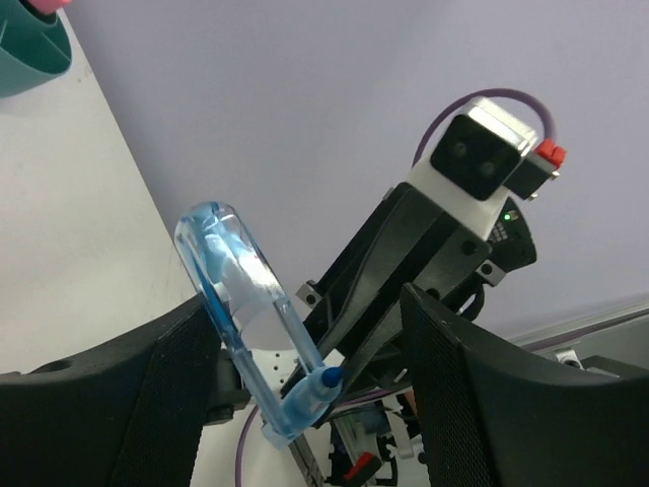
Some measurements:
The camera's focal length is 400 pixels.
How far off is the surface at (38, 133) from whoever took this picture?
0.511 m
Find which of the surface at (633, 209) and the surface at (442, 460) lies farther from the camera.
The surface at (633, 209)
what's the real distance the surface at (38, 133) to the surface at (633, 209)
0.953 m
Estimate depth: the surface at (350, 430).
1.435 m
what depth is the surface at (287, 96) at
0.710 m
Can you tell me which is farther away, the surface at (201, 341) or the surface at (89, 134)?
The surface at (89, 134)
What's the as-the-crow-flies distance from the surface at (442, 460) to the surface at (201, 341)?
0.073 m
